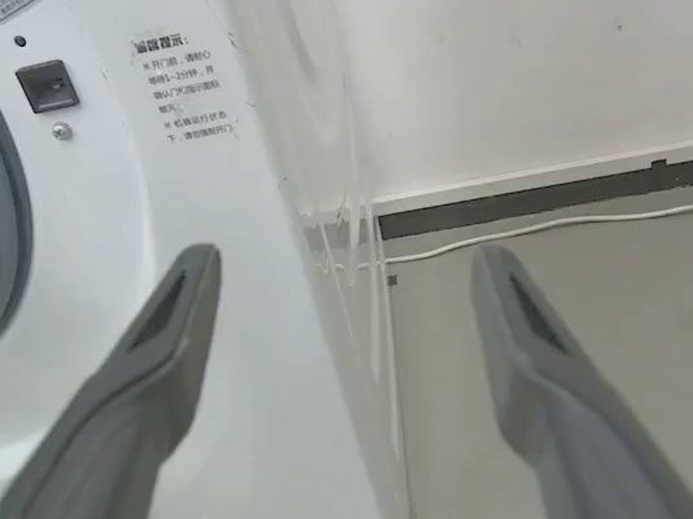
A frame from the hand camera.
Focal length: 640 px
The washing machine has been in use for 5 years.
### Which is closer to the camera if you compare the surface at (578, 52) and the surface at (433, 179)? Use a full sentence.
Weighing the surface at (578, 52) against the surface at (433, 179) for camera distance, the nearer is the surface at (578, 52).

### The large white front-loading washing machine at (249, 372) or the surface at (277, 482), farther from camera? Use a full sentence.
Ranking the large white front-loading washing machine at (249, 372) and the surface at (277, 482) by depth, the farther comes out as the surface at (277, 482).

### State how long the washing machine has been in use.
5 years

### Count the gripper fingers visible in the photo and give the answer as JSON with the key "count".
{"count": 2}

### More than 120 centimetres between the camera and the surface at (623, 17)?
no

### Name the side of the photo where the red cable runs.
The cable is on the right side, but it is white, not red.

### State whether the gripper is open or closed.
It is open.

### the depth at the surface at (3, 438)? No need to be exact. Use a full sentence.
In this image, the depth of the surface at (3, 438) is roughly 43 centimetres.

